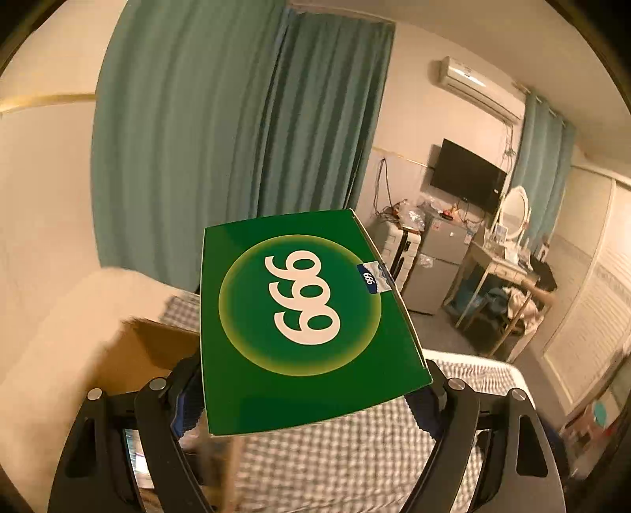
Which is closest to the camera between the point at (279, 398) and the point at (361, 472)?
The point at (279, 398).
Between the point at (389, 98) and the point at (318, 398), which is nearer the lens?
The point at (318, 398).
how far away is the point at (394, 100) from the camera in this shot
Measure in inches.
About 58.8 inches.
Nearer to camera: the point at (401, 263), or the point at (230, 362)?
The point at (230, 362).
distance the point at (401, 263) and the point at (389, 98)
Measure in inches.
About 52.1 inches.
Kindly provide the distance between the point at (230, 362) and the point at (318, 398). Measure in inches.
About 1.2 inches.
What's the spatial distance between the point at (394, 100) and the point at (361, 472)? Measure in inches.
About 84.8 inches.
